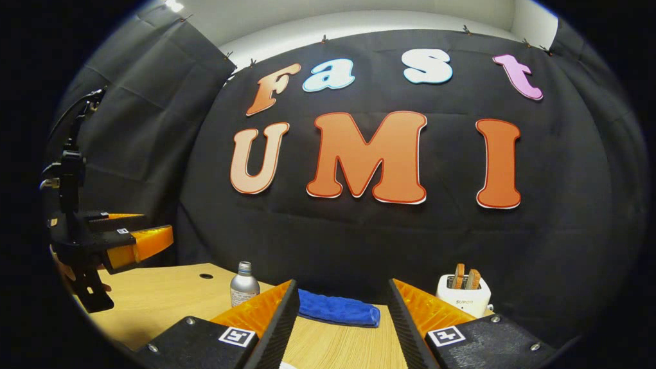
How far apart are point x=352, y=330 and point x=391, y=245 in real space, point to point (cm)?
Approximately 29.1 centimeters

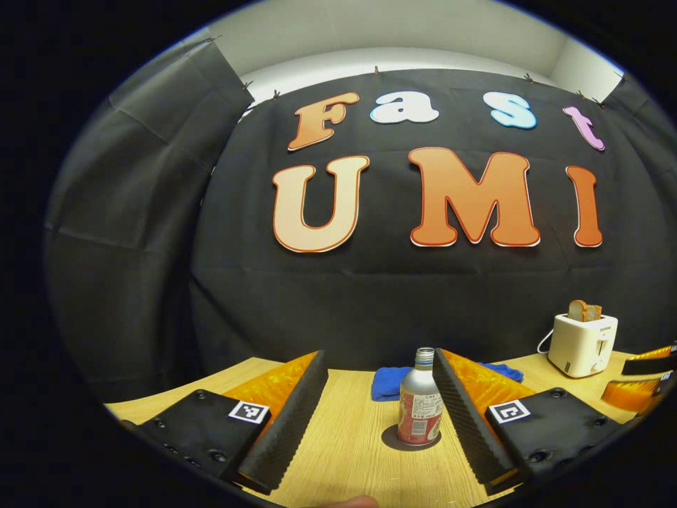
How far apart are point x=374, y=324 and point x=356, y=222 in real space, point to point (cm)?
Approximately 28.4 centimeters

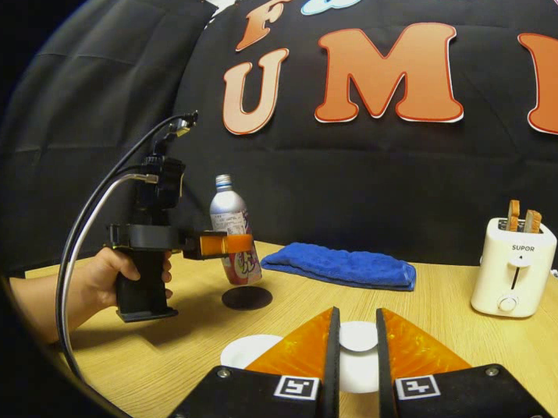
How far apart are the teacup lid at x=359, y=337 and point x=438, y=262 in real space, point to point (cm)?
Approximately 52.8 centimeters

